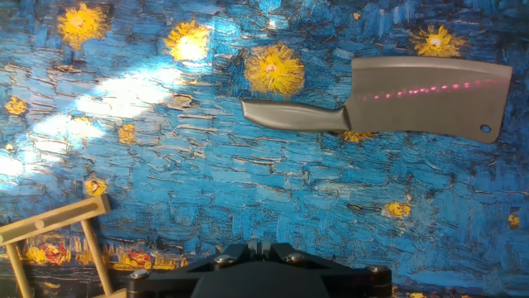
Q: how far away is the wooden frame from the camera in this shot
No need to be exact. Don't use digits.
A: Forty-two centimetres.
